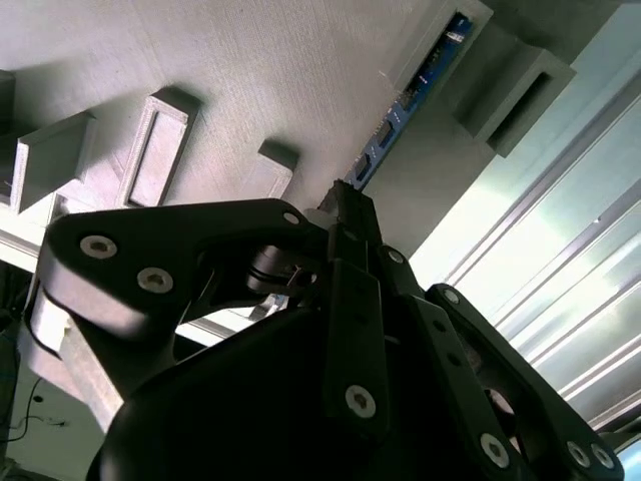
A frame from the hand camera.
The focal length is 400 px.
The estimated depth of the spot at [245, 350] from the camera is 0.074 m.
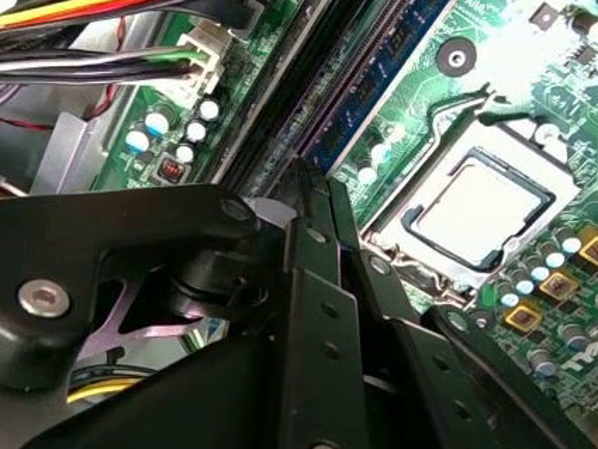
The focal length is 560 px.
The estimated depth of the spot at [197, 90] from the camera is 0.159 m.
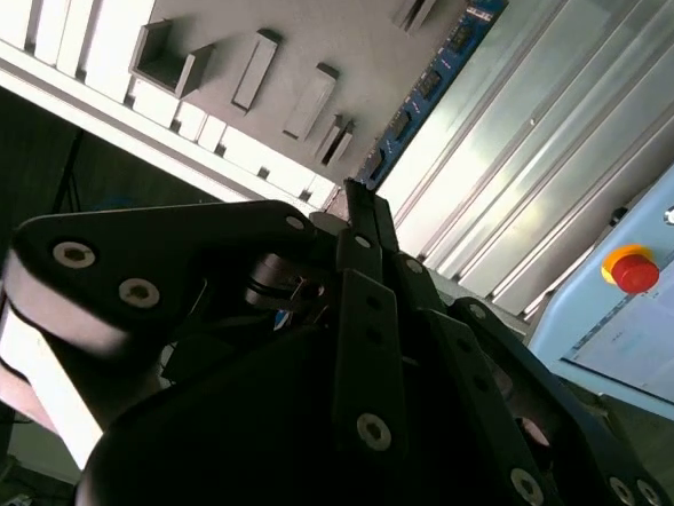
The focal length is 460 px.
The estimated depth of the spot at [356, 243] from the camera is 0.124 m.
